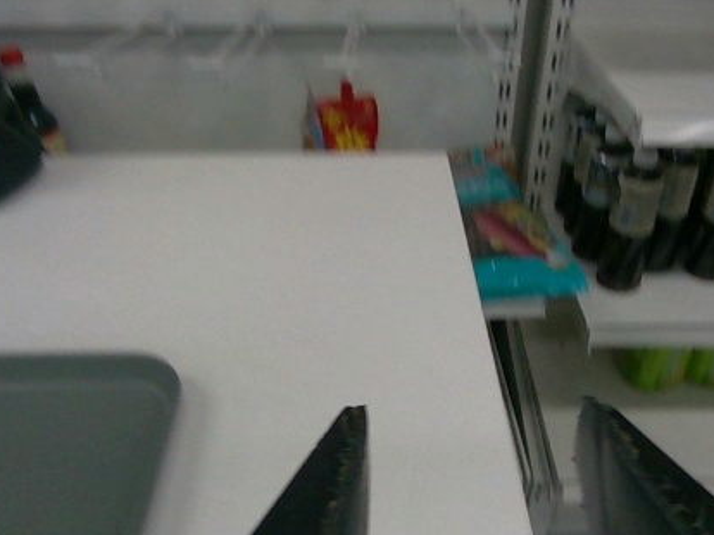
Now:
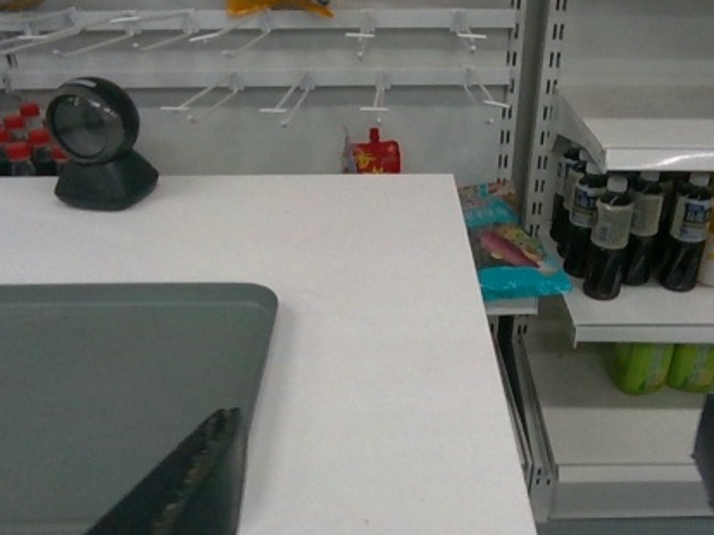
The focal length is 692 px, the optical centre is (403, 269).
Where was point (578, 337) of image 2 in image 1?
[592, 343]
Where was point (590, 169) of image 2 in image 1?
[611, 135]
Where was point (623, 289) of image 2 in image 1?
[644, 278]
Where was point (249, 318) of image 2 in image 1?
[138, 409]
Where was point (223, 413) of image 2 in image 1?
on the gripper
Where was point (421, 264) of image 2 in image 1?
[403, 305]
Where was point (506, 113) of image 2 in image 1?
[507, 61]
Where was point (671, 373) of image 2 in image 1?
[690, 369]
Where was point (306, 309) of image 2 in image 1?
[229, 391]
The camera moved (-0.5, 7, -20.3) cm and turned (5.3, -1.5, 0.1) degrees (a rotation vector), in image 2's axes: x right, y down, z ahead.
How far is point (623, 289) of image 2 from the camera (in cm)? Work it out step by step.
Match in image 1: (644, 278)
Lens distortion: small
Without the rotation = (644, 278) rotated by (-5.3, 1.5, -0.1) degrees = (666, 342)
Disparity in y = 342 - 289 = 53 px
Pixels from centre = 342 - 269 = 73 px
Depth = (focal length * move down - pixels from centre * move ahead) / disparity = (692 * 7 - 73 * (-20.3)) / 53 = (4844 - (-1481.9)) / 53 = 6325.9 / 53 = 119.4 cm
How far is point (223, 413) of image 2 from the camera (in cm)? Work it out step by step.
Match in image 1: it moves with the camera, so can't triangulate
Depth by eye ≈ 9.6 cm
